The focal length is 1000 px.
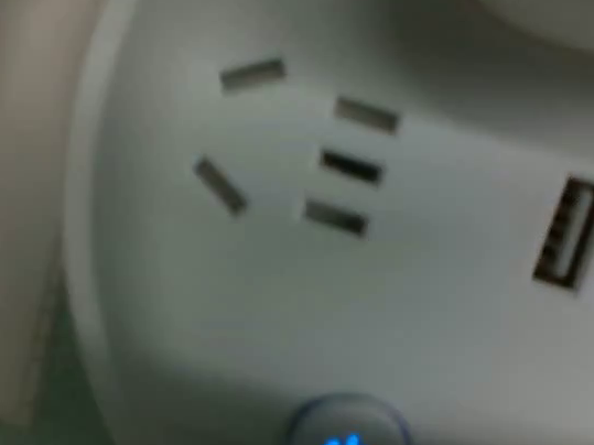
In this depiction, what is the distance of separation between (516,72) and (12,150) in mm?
75

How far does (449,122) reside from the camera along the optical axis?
0.384ft

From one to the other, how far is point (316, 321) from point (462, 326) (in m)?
0.02

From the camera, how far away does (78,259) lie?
127mm

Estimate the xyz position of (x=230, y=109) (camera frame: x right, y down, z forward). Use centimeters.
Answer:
(-0.8, -1.3, 12.0)

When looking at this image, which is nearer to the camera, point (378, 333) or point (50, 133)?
point (378, 333)

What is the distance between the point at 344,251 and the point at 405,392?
0.02m

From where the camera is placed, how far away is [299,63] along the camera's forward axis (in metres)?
0.12

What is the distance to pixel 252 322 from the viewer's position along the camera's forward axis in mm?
123

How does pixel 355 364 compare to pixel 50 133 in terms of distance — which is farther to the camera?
pixel 50 133

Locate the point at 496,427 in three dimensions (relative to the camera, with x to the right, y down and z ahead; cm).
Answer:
(2.4, 2.5, 12.1)

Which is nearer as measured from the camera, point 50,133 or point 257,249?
point 257,249

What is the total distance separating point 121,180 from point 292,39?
27 mm

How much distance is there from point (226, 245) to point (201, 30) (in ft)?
0.08

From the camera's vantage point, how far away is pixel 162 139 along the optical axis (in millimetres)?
122

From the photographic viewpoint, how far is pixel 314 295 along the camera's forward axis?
12.1 cm

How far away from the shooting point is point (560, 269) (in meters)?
0.12

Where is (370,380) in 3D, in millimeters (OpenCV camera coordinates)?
(9, 19, 122)

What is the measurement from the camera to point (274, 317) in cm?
12.2

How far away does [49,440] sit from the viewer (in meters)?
0.16
